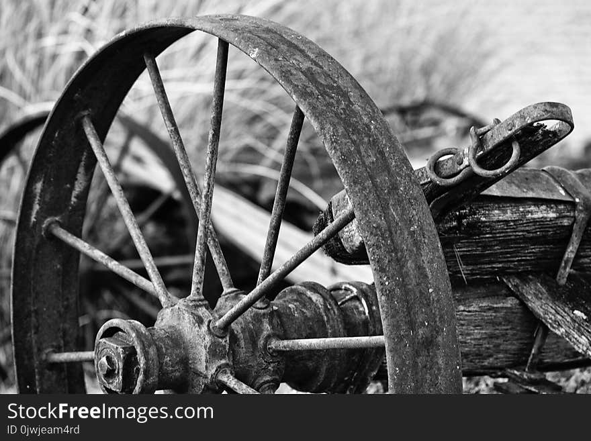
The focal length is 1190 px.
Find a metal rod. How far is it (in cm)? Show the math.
Location: (209, 170)
Edge pixels: (195, 297), (223, 41)
Span in pixels = sqrt((223 - 195)^2 + (297 - 41)^2) = 258 px
Real span ≈ 25.9 cm
Depth = focal length * real span / span in pixels = 1190 * 25.9 / 258 = 119.5 cm
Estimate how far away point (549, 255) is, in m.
1.29
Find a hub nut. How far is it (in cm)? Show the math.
Location: (117, 364)
Edge pixels: (112, 336), (122, 393)
Span in pixels = sqrt((122 - 112)^2 + (393 - 336)^2) = 58 px
Real span ≈ 5.6 cm
Depth = focal length * real span / span in pixels = 1190 * 5.6 / 58 = 114.9 cm
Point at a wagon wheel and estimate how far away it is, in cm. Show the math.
Location: (237, 317)
Edge pixels: (25, 203), (448, 284)
Span in pixels = sqrt((448 - 25)^2 + (284 - 203)^2) = 431 px
Real span ≈ 42.4 cm
Depth = focal length * real span / span in pixels = 1190 * 42.4 / 431 = 117.1 cm
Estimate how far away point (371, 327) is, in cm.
124.1
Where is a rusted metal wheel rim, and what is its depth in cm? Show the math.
Location: (344, 146)
Edge pixels: (32, 173), (435, 230)
Span in pixels = sqrt((435 - 32)^2 + (230 - 173)^2) = 407 px
Real span ≈ 37.2 cm
Depth = focal length * real span / span in pixels = 1190 * 37.2 / 407 = 108.8 cm
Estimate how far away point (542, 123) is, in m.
1.04
